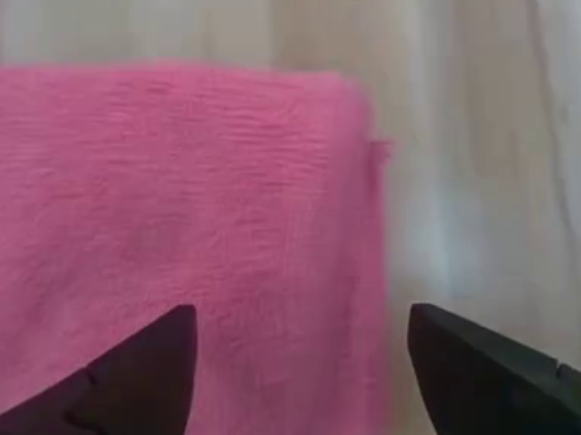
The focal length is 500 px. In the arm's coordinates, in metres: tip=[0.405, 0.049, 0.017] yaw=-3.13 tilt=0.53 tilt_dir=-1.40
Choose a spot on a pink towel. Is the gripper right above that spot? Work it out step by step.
Pink towel: pixel (16, 205)
Where the gripper would land: (306, 319)
Gap right in the picture ≈ -0.081 m
Gap up in the picture ≈ 0.030 m
Picture right, in the arm's axes = (cos(yaw), sin(yaw)) = (cos(-3.13), sin(-3.13)) = (-1.000, -0.012)
Picture up, in the arm's axes = (-sin(yaw), cos(yaw)) = (0.012, -1.000)
Move = gap right * picture right + gap up * picture up = -0.081 * (-1.000, -0.012) + 0.030 * (0.012, -1.000) = (0.081, -0.029) m
New position = tip + move = (0.405, 0.049) + (0.081, -0.029) = (0.486, 0.020) m
Distance to move = sqrt(0.081^2 + (-0.029)^2) = 0.086 m
Lined up (within 0.02 m)? 0.086 >= 0.02, so no
